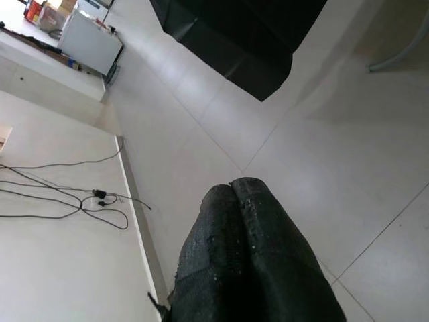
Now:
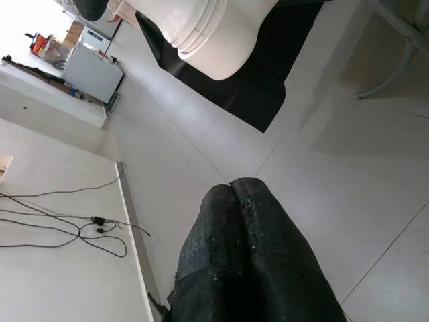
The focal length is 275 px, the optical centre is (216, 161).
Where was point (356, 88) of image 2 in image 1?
[368, 60]
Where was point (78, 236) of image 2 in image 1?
[80, 208]
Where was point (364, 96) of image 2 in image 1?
[375, 70]
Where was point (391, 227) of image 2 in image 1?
[393, 203]
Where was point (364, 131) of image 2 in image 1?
[372, 106]
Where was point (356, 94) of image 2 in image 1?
[367, 67]
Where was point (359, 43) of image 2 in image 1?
[372, 11]
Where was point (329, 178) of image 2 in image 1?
[333, 154]
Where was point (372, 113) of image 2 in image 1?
[381, 87]
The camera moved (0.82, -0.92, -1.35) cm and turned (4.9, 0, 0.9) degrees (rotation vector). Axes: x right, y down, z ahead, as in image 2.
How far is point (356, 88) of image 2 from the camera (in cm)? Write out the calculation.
Same point in image 1: (368, 60)
Lens distortion: small
Corrected for the turn = (368, 60) rotated by (-4.9, 0, -0.9) degrees = (362, 84)
Disparity in x = 362 - 356 = 6 px, too small to triangulate
Depth ≈ 89.0 cm
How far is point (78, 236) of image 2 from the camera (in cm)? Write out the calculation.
Same point in image 1: (80, 208)
Lens distortion: small
Corrected for the turn = (80, 208) rotated by (-4.9, 0, -0.9) degrees = (78, 235)
Disparity in y = 235 - 236 = -1 px, too small to triangulate
Depth ≈ 137.7 cm
